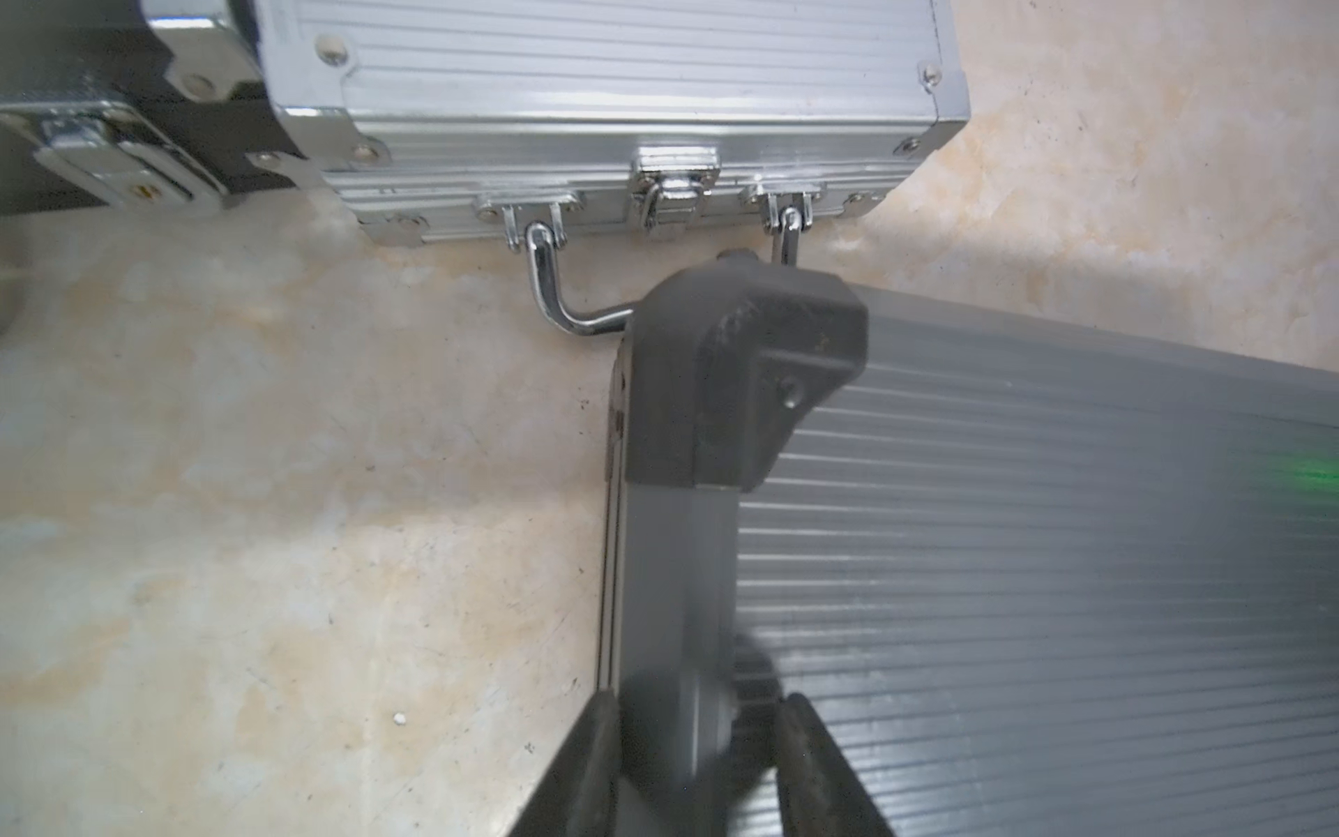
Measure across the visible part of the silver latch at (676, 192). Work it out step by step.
True span: about 2.5 cm
Edges: (632, 192), (708, 192)
Span in the image = 708 - 632 = 76 px
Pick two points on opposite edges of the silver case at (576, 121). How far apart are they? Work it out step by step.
True span: about 19.6 cm
Edges: (281, 121), (965, 121)
Span in the image = 965 - 281 = 684 px
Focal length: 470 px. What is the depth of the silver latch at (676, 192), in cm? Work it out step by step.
Depth = focal length * true span / span in the image = 470 * 2.5 / 76 = 15.5 cm
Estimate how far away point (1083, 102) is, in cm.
25.9
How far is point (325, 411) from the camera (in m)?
0.16
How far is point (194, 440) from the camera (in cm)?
14.7
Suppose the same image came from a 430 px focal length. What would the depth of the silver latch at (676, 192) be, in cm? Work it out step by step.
Depth = focal length * true span / span in the image = 430 * 2.5 / 76 = 14.1 cm
